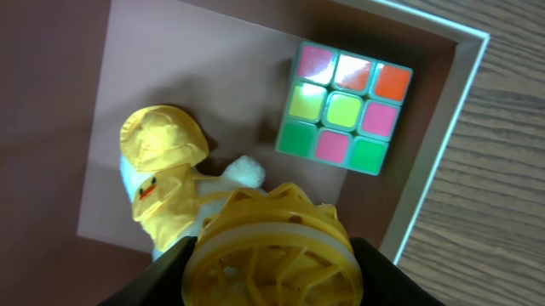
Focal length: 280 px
How broad is the colour cube located at x=349, y=86? [inches] Roughly is fine. Answer in a sentence.
Answer: From the image, the width of the colour cube located at x=349, y=86 is estimated at 2 inches.
